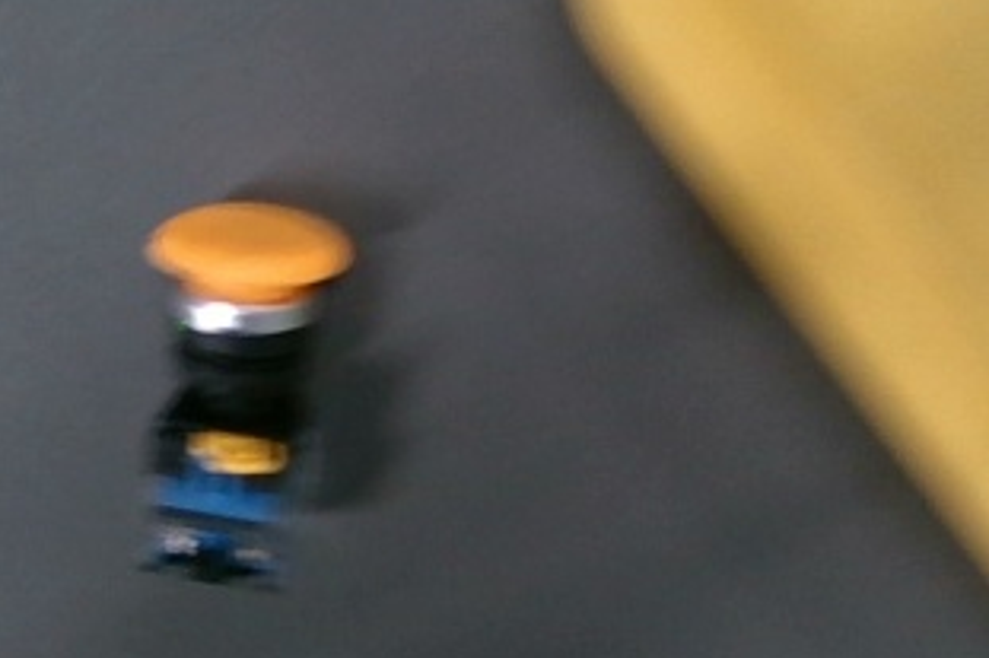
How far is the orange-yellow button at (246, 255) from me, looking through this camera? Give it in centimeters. It's roughly 24.8 centimeters from the lens.
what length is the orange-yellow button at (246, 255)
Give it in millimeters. Roughly 42 millimeters at its longest.
